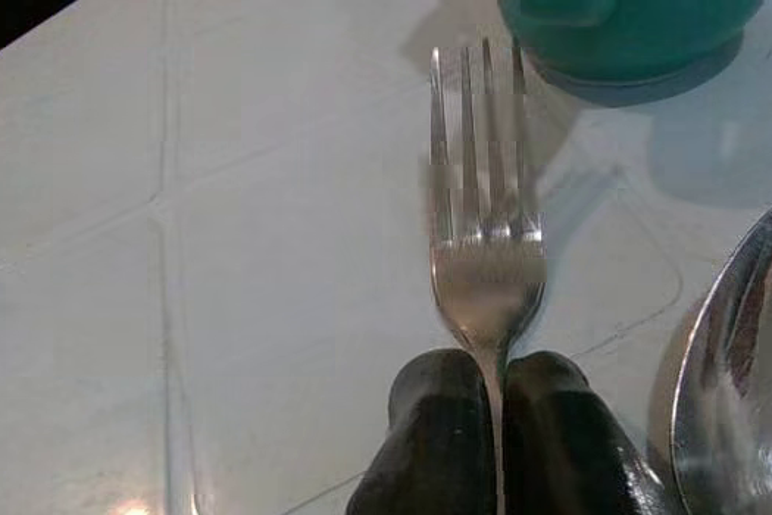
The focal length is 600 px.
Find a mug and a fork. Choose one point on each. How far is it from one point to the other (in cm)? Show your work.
Mug: pixel (578, 40), depth ≈ 14.1 cm
Fork: pixel (490, 265), depth ≈ 12.8 cm
Difference in the image plane ≈ 6.0 cm
Depth difference = 14.1 − 12.8 = 1.3 cm
Straight-line distance = √(difference in the image plane² + depth difference²) = √(6.0² + 1.3²) = 6.1 cm
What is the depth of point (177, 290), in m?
0.140
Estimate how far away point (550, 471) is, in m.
0.068
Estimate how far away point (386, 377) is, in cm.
11.5
